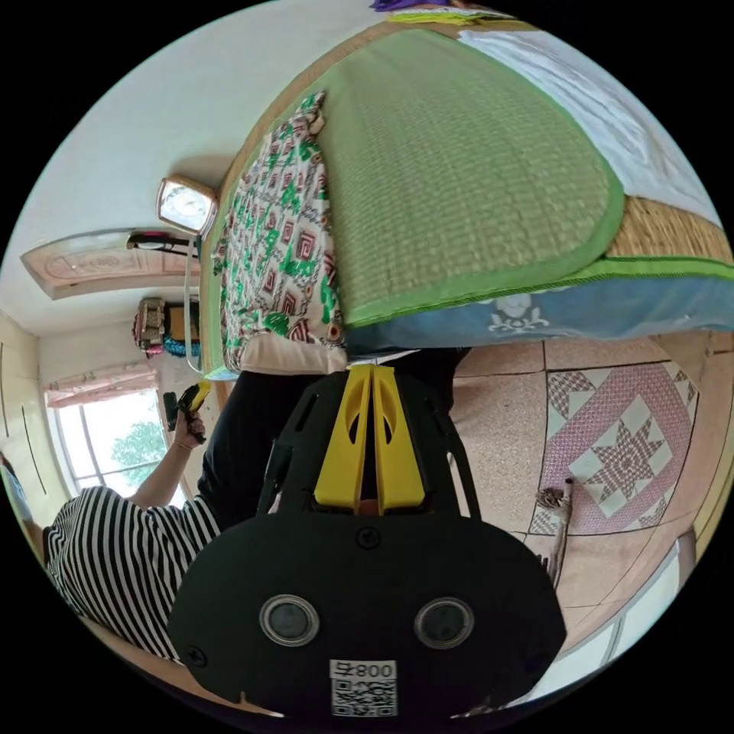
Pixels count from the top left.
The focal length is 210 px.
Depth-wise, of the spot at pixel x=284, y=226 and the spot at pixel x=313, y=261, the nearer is the spot at pixel x=313, y=261.
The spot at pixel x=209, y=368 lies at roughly seven hundred seventy-five millimetres from the camera.
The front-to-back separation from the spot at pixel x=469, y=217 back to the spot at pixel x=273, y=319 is one hundred thirty-two millimetres.
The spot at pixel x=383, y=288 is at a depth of one hundred sixty-two millimetres.
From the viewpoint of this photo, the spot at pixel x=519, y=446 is five hundred ten millimetres away.
